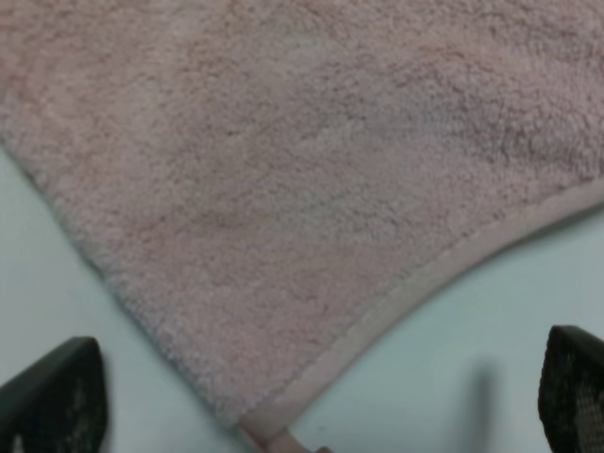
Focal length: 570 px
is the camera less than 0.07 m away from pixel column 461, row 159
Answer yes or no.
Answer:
No
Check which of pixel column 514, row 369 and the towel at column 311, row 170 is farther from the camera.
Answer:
Pixel column 514, row 369
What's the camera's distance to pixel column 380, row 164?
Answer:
0.123 m
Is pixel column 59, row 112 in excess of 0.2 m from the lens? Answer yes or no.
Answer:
No
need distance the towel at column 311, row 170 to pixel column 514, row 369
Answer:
0.079 m
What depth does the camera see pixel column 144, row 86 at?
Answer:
0.113 m
